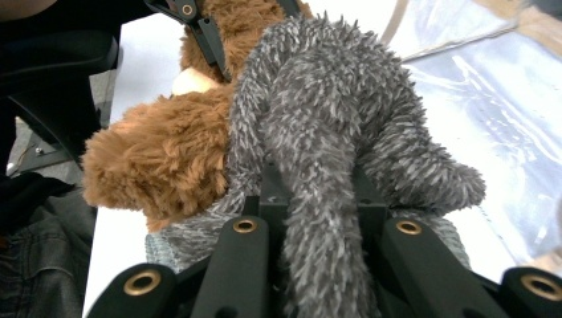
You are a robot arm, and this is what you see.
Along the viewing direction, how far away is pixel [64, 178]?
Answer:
Roughly 119.9 centimetres from the viewpoint.
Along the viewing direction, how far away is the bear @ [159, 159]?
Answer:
Roughly 14.0 centimetres from the viewpoint.
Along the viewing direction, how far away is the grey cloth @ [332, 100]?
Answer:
Roughly 8.9 centimetres from the viewpoint.
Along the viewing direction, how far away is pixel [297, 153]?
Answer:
Roughly 8.3 centimetres from the viewpoint.
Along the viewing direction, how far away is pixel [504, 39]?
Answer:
Roughly 34.3 centimetres from the viewpoint.
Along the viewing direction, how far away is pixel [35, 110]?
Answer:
Roughly 40.1 centimetres from the viewpoint.
